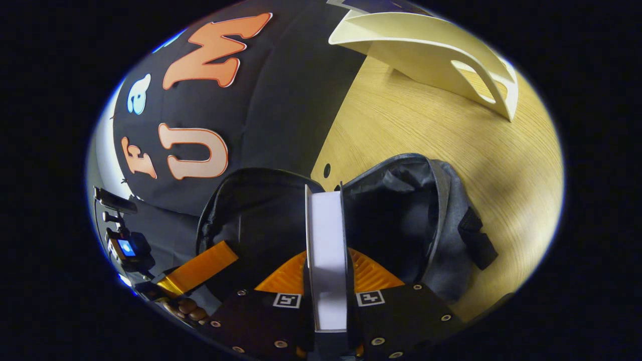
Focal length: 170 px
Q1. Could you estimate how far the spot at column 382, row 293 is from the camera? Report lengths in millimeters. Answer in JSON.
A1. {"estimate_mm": 61}

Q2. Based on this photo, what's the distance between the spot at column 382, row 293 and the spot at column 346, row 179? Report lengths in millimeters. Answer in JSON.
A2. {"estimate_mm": 414}

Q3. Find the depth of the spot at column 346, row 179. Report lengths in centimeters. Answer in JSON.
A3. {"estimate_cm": 46.5}

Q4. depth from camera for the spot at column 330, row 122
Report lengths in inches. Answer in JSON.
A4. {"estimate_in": 22.1}

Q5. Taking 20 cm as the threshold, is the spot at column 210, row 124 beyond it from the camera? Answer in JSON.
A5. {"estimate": true}

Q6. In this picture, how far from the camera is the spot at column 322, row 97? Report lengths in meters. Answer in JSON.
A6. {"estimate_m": 0.469}

